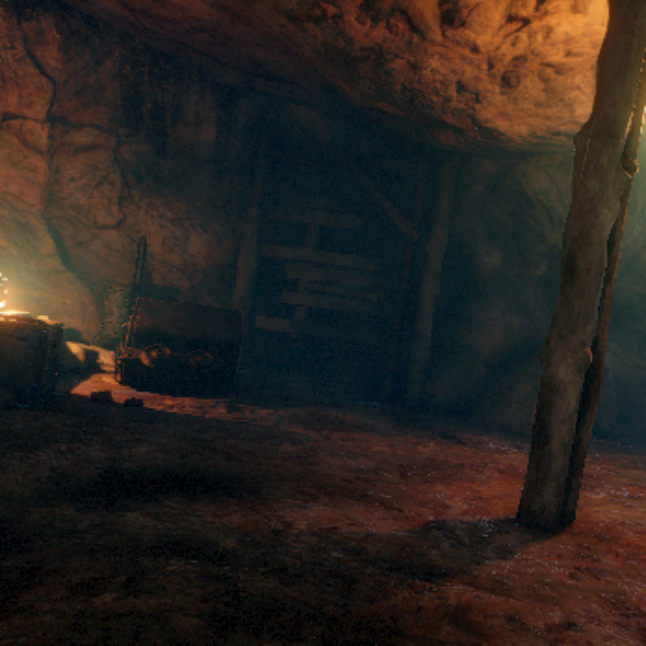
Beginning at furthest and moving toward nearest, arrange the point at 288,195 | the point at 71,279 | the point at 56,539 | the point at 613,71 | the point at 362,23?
1. the point at 288,195
2. the point at 71,279
3. the point at 362,23
4. the point at 613,71
5. the point at 56,539

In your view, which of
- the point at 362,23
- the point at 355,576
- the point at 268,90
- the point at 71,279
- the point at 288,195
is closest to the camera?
the point at 355,576

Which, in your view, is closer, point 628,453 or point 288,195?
point 628,453

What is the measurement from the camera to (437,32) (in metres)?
6.42

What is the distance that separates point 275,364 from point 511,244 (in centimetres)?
535

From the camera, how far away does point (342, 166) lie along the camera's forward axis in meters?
10.8

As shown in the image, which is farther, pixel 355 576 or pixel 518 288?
pixel 518 288

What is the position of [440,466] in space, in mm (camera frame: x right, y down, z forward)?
(1261, 1529, 6051)

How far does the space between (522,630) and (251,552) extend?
1.48m

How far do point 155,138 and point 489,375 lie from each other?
24.9 feet

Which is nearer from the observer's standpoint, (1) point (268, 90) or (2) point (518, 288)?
(1) point (268, 90)

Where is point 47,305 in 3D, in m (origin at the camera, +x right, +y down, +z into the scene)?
(-4.67, -0.24, 10.92)

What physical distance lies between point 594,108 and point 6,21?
8.18m

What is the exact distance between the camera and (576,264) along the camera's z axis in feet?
14.3

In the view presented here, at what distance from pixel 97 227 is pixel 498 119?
748cm

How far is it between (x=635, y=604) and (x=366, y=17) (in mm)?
5717

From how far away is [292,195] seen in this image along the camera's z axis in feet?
40.2

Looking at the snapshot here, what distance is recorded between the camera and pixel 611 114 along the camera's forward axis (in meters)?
4.35

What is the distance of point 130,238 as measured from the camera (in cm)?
1169

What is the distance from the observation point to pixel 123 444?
5178 mm

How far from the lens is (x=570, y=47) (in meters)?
6.64

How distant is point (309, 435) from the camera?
6.72 metres

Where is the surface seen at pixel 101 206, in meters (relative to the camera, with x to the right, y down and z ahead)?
(-3.92, -2.03, 11.48)
